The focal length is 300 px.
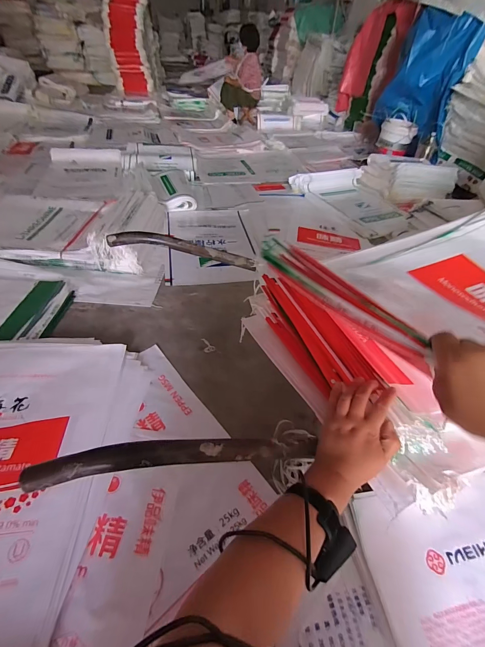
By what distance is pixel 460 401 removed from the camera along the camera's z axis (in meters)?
0.286

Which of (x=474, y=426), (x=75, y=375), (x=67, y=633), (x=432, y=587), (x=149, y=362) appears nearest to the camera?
(x=474, y=426)

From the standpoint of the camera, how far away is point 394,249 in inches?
35.47

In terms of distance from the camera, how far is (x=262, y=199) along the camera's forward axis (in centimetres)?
203.8

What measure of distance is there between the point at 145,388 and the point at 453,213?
2.017 metres

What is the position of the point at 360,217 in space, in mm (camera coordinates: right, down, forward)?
(787, -709, 1985)

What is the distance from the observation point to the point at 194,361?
1.074 meters

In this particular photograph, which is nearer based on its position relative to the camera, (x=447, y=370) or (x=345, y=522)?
(x=447, y=370)

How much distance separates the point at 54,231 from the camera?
58.63 inches

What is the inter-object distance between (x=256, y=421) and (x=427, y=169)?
2.298 metres

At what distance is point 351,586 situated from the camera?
2.167ft

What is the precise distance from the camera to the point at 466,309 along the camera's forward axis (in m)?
0.688

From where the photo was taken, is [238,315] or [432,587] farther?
[238,315]

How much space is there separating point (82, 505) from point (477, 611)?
35.44 inches

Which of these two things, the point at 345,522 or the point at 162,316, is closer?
the point at 345,522

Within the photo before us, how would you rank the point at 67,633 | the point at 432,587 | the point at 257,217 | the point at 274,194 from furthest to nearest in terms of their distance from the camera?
the point at 274,194 → the point at 257,217 → the point at 432,587 → the point at 67,633

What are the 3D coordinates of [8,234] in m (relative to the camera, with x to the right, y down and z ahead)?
(-1.126, -0.427, 1.431)

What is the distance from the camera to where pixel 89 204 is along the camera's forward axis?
173.6 cm

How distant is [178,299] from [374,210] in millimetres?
1596

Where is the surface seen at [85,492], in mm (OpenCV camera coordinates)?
(-384, 412, 726)

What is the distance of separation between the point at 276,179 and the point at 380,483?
2.637 meters

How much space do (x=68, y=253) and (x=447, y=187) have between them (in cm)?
264.7

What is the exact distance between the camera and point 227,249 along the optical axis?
166.8cm
